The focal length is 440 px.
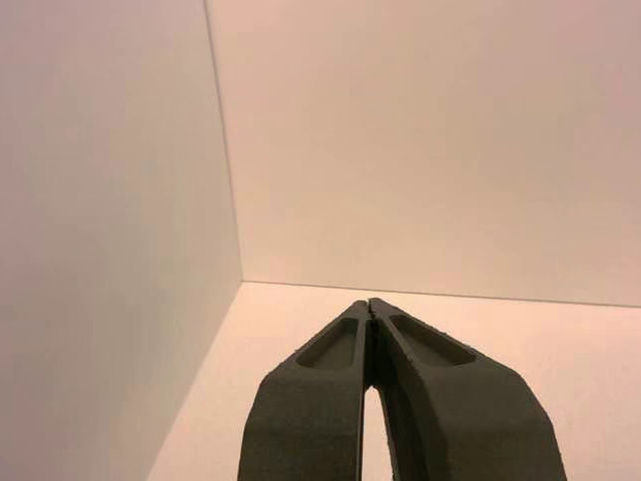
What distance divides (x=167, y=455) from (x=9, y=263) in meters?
0.310

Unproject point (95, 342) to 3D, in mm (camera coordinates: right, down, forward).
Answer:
(-206, 94, 407)

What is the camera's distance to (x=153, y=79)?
463 mm

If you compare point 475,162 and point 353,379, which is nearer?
point 353,379

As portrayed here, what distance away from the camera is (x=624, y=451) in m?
0.475

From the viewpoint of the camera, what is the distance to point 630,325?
2.067 feet

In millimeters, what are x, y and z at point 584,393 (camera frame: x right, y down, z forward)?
(341, 198, 540)

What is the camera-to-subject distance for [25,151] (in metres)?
0.321

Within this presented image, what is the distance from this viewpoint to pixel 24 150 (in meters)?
0.319

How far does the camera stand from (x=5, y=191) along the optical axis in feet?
1.011

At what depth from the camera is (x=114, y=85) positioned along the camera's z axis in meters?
0.406

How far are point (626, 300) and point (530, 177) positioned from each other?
27.9cm

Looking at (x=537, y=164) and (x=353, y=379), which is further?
(x=537, y=164)

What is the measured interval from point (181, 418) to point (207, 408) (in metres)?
0.033

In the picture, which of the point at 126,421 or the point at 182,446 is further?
the point at 182,446

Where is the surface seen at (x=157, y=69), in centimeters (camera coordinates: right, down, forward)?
(-17.3, -18.3, 47.0)

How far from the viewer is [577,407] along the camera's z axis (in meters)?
0.525

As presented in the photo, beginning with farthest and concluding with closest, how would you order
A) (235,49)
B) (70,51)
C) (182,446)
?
1. (235,49)
2. (182,446)
3. (70,51)

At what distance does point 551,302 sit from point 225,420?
1.721 ft

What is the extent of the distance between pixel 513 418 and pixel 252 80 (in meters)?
0.578

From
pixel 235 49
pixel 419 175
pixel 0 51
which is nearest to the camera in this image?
pixel 0 51

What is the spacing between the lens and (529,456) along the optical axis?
0.067 metres

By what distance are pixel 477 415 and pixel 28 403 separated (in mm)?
377
